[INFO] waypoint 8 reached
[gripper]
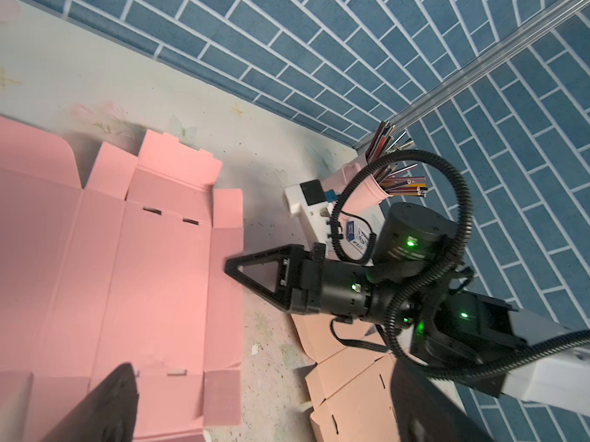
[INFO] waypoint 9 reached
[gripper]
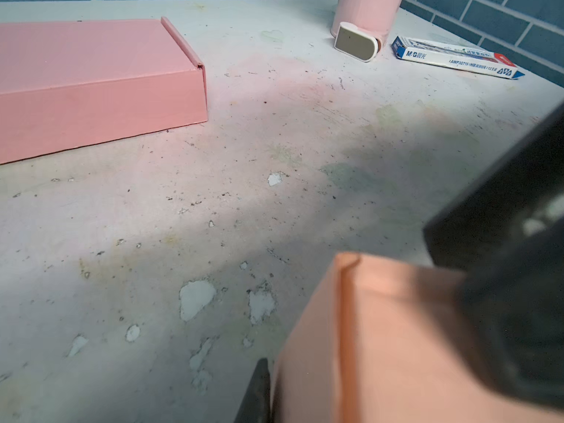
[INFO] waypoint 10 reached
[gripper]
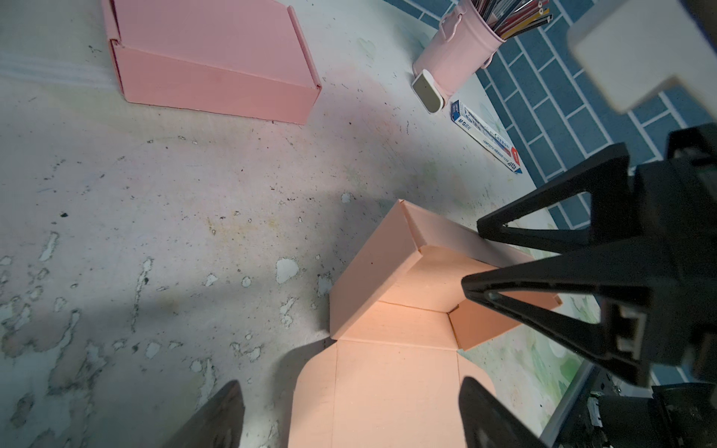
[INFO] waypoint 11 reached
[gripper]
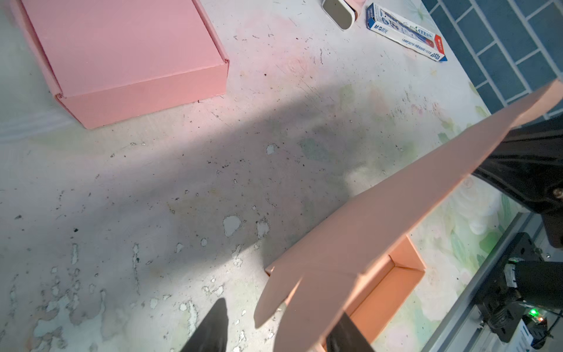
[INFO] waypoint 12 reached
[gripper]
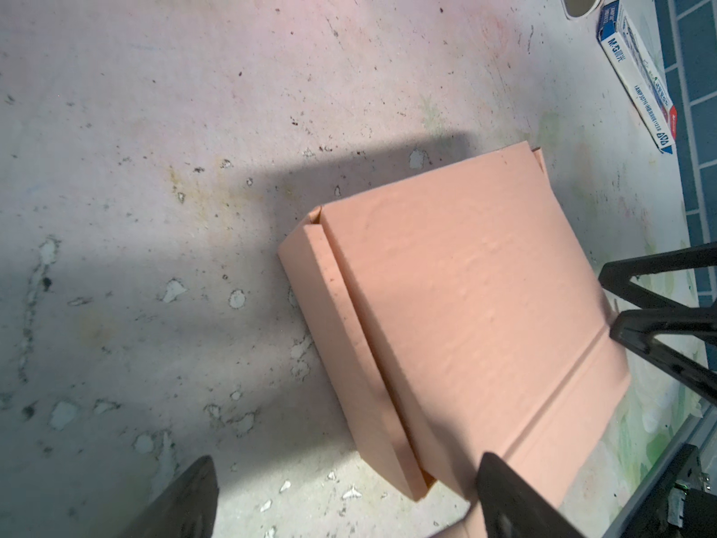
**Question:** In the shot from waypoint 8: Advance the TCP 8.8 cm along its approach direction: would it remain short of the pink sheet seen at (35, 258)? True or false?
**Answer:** true

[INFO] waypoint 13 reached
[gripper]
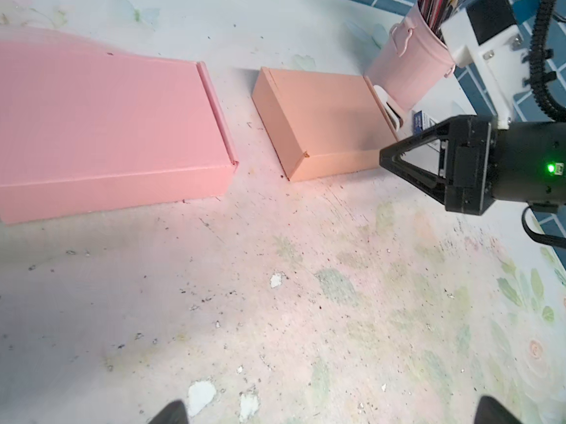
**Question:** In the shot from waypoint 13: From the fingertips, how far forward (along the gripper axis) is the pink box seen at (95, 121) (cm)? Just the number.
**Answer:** 17.4

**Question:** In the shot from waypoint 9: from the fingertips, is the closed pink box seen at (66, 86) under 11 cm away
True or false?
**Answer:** false

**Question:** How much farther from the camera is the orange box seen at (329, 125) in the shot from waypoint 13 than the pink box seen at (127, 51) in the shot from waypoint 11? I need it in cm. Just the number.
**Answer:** 17.3

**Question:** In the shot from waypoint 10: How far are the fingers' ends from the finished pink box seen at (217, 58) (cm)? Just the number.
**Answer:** 23.1

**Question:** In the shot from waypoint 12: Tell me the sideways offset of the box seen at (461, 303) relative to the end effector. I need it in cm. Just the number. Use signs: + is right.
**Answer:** +4.7

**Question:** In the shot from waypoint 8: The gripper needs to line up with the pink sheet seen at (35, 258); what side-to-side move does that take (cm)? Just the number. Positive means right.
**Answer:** -18.3

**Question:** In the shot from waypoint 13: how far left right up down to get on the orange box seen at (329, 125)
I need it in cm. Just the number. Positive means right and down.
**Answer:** +0.5, -1.6

